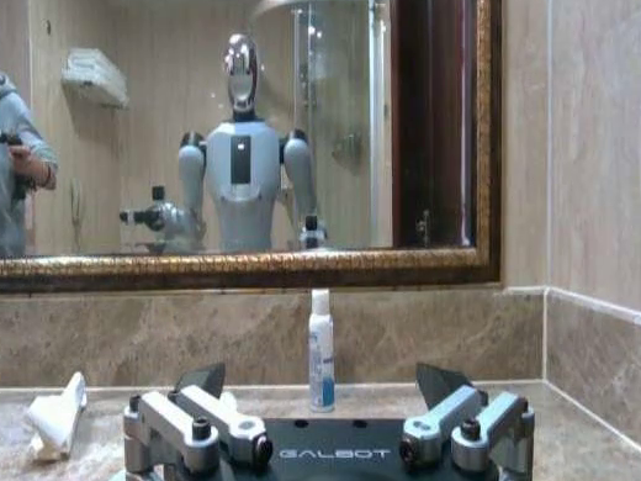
<question>How far away from the viewer does the point at (x=254, y=392) sit, in cm? Tell me briefly.</question>
<answer>About 67.1 cm.</answer>
<question>If you measured from the camera, would the point at (x=587, y=54) or the point at (x=77, y=69) be closer? Answer in a sentence.</question>
<answer>The point at (x=587, y=54) is nearer.</answer>
<question>How far into the scene is the point at (x=74, y=400), counting from the camera, in cm? Tell me briefly.</question>
<answer>Estimated at 53.6 cm.</answer>
<question>Are the camera and the point at (x=435, y=334) less than 40 cm apart? Return a boolean.</question>
<answer>False</answer>
<question>Depth estimate for the point at (x=194, y=337), please. Report lengths in cm. Answer in a sentence.</question>
<answer>The camera is 69.2 cm from the point at (x=194, y=337).</answer>
<question>i need the depth for the point at (x=513, y=27)
Report lengths in cm. Tell me briefly.</question>
<answer>Depth: 72.6 cm.</answer>
